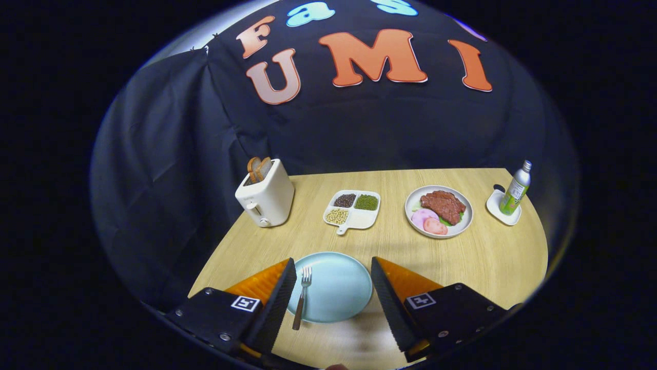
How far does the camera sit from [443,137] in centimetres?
51.5

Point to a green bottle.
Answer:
(516,188)

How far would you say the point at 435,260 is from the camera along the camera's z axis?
30.6 cm

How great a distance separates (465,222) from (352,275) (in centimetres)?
33.2

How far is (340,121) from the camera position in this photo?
62.1 cm

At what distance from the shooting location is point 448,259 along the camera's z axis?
0.962 ft

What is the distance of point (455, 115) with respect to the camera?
43.7cm

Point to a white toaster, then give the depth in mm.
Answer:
[266, 198], 460 mm

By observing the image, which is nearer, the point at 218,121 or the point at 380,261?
the point at 380,261

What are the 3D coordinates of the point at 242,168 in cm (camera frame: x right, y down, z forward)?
(-53.4, -15.8, 88.6)

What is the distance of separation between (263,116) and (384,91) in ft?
1.924

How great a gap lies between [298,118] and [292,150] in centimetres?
19.9

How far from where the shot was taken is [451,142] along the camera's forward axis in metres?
0.515

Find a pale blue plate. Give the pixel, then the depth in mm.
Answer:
(342, 288), 309 mm

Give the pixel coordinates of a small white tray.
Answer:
(500, 208)

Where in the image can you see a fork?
(303,295)

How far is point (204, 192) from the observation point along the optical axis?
78.3 centimetres

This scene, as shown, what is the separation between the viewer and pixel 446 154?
1.827ft

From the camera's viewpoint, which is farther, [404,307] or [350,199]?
[350,199]

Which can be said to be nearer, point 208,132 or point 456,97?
point 456,97

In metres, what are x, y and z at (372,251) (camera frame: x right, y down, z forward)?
(0.097, 0.168, 0.382)

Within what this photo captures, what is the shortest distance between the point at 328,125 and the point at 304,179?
0.301 metres
